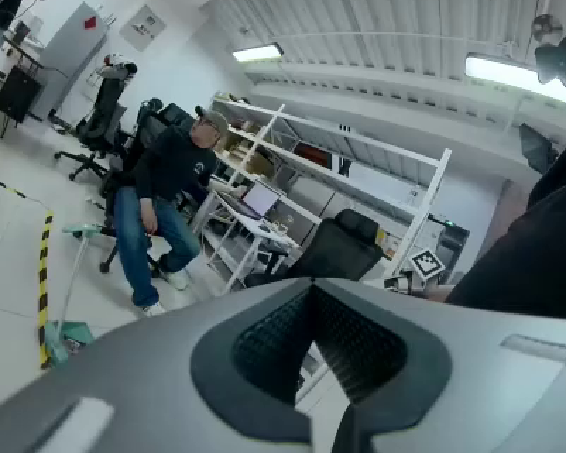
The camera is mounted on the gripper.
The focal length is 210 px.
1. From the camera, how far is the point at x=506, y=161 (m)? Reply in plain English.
The depth of the point at x=506, y=161 is 1.49 m.
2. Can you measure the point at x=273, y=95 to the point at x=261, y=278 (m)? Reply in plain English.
As the crow flies, the point at x=273, y=95 to the point at x=261, y=278 is 3.77 m.
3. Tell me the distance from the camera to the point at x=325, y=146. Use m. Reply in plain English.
The point at x=325, y=146 sits 2.65 m from the camera.
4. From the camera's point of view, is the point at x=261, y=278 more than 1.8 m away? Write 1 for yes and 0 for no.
0
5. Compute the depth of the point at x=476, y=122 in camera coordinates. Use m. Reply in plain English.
Seen from the camera, the point at x=476, y=122 lies at a depth of 1.65 m.
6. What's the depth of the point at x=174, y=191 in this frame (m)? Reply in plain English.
The camera sees the point at x=174, y=191 at a depth of 1.39 m.
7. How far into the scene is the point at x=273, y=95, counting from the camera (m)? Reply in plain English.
The point at x=273, y=95 is at a depth of 3.74 m.
